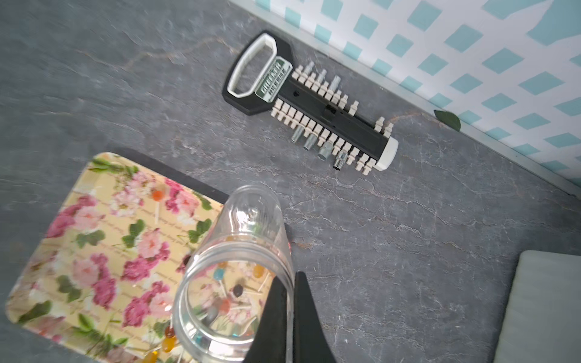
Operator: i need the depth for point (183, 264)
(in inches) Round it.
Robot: 11
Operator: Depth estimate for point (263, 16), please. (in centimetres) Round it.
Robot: 36
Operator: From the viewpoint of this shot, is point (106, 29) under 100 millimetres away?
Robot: No.
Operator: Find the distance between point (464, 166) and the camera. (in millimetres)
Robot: 345
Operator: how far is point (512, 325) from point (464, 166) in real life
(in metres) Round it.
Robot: 0.23
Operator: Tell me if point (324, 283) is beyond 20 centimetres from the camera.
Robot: Yes.
